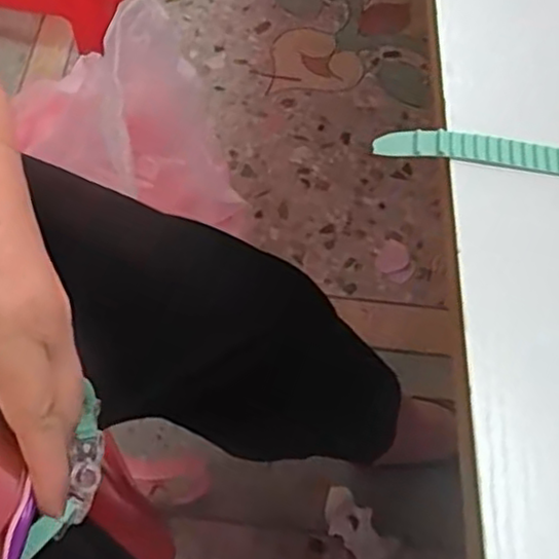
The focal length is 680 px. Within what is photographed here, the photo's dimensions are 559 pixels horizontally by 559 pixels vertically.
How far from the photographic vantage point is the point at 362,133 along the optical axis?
1.25 m

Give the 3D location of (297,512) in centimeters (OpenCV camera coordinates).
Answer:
(1.8, 29.5, 95.8)

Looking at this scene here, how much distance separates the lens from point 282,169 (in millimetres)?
1177

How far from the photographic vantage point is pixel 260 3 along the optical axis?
4.470 ft

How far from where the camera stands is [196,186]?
0.94m

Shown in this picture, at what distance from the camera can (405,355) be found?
3.470 feet

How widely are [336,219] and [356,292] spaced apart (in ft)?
0.42

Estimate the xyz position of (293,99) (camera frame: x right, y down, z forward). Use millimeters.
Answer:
(27, -345, 1260)

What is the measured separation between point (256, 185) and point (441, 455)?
0.51 m

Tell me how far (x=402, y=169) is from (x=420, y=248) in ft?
0.48

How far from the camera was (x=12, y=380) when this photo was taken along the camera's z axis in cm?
26.5

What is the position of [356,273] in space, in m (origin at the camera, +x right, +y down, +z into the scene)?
(0.119, -0.016, 1.115)

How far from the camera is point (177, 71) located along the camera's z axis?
857 mm

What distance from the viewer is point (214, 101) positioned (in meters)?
1.24

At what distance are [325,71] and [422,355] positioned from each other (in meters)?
0.58

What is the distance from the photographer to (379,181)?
1.19 meters

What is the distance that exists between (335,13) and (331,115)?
0.868 feet

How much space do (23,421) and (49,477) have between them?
0.088 ft
